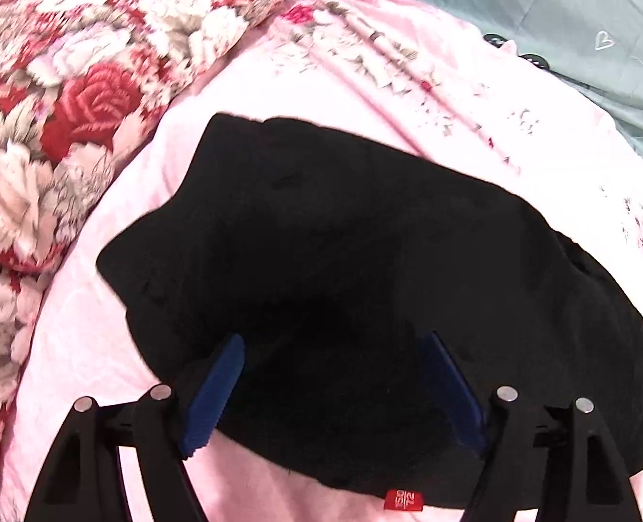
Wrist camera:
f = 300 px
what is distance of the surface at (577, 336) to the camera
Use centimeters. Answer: 13.1 centimeters
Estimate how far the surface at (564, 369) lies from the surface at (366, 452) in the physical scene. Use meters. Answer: 0.129 meters
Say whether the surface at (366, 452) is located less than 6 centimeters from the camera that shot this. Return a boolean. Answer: false
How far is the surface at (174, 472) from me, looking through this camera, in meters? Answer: 0.045 meters
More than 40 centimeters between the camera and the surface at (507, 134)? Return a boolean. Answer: false
